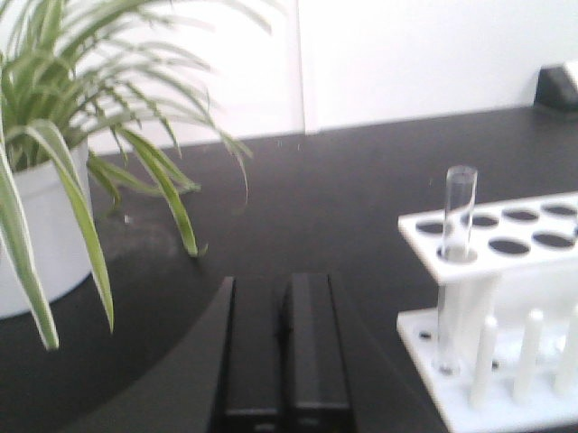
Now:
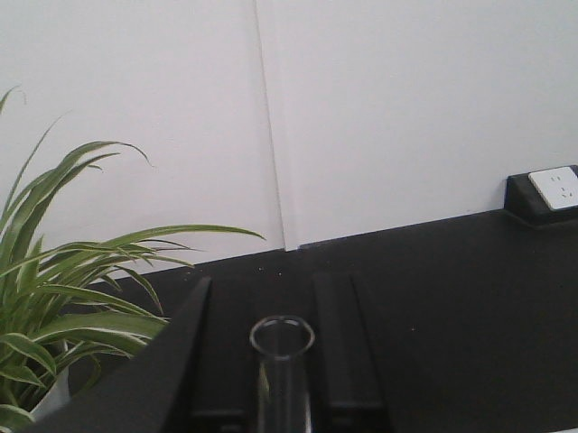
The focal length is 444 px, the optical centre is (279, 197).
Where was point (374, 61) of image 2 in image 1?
out of view
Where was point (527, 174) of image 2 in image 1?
[562, 64]
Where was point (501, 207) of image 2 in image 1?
[532, 99]
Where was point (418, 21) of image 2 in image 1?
out of view
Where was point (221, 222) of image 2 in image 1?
[242, 97]
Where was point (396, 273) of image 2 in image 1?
[418, 145]
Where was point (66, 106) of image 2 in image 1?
out of view
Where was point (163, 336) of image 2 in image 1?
on the gripper
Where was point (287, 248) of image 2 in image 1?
[307, 130]
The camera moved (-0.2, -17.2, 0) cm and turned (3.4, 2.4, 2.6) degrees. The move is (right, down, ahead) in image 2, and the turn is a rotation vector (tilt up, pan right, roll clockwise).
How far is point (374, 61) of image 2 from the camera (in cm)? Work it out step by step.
In image 1: out of view, so can't triangulate
Depth ≈ 74.0 cm
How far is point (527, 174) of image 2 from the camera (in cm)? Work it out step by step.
In image 1: (562, 64)
Lens distortion: small
Corrected for the turn = (562, 64) rotated by (-3.4, -2.4, -2.6) degrees = (527, 83)
Shift in y = 83 - 174 = -91 px
Pixels from centre = 83 - 197 = -114 px
Depth = (focal length * move down - pixels from centre * move ahead) / shift = (444 * (-17.2) - (-114) * 0) / (-91) = (-7636.8 - 0) / (-91) = -7636.8 / (-91) = 83.9 cm
